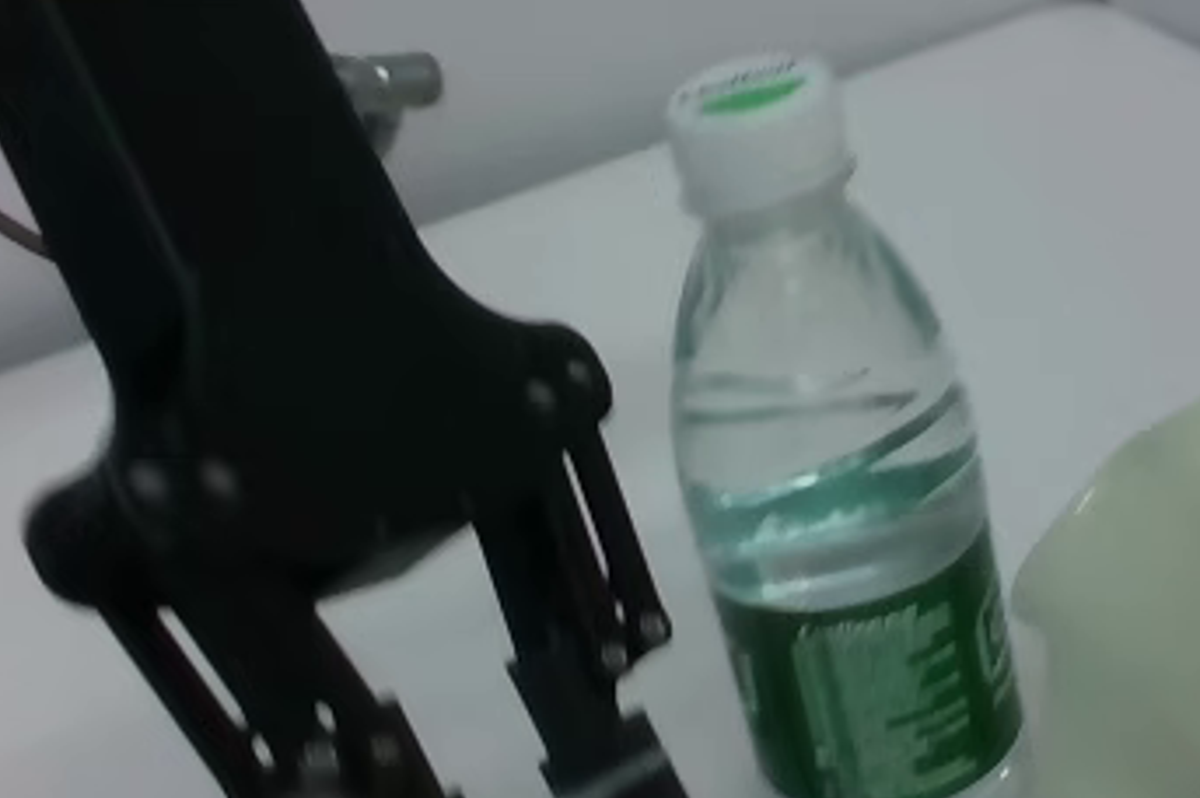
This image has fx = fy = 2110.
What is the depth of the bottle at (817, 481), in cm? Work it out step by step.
Physical size ≈ 5.7 cm
Opposite edges: (692, 513), (973, 443)
Size in pixels = √((973 − 692)² + (513 − 443)²) = 290 px
Depth = focal length × physical size / size in pixels = 2110 × 5.7 / 290 = 41.5 cm
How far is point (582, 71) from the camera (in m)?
0.851
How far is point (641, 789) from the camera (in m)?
0.364
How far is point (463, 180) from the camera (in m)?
0.861
